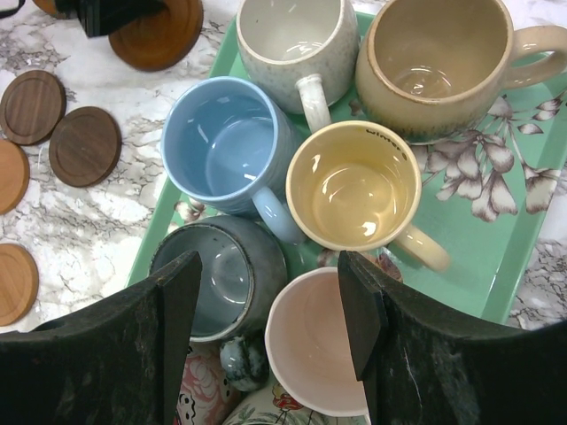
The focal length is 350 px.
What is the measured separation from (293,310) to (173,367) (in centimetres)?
12.9

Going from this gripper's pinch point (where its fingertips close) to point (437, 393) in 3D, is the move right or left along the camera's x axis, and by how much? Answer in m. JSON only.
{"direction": "right", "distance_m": 0.034}

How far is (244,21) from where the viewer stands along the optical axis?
0.254m

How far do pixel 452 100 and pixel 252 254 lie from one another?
15.7 cm

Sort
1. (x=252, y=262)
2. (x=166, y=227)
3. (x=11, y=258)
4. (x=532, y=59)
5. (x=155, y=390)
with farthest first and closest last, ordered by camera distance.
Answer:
(x=11, y=258)
(x=166, y=227)
(x=532, y=59)
(x=252, y=262)
(x=155, y=390)

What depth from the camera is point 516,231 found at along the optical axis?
27.3 cm

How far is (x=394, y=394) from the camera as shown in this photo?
8.0 cm

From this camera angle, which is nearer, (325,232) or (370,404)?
(370,404)

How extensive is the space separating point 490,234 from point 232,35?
29.4 cm

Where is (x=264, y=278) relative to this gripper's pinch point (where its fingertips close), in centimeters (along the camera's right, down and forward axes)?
(-0.7, 2.5, 8.7)

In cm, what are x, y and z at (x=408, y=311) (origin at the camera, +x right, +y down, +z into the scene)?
(2.9, 2.3, 8.1)

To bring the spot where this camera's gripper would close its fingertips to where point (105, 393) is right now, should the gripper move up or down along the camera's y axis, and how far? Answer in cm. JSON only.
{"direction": "down", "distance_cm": 1.7}

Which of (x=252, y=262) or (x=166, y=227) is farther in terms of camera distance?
(x=166, y=227)

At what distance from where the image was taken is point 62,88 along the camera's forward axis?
15.57 inches

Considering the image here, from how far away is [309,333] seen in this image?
0.243 m

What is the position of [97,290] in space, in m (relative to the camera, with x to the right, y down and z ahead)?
(-0.195, 0.080, 0.359)

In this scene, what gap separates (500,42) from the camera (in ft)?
0.720

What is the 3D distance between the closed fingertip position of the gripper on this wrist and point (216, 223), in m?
0.100

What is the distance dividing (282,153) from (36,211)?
315mm

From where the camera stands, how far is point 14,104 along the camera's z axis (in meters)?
0.403

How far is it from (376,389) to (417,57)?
27.3 cm

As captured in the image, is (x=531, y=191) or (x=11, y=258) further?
(x=11, y=258)

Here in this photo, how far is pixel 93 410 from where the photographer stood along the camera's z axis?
0.219 feet

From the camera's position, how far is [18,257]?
379 millimetres

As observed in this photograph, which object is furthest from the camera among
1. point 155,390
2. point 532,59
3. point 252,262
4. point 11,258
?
point 11,258

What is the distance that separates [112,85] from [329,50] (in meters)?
0.267

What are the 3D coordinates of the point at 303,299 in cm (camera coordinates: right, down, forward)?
(1.2, 5.7, 23.4)
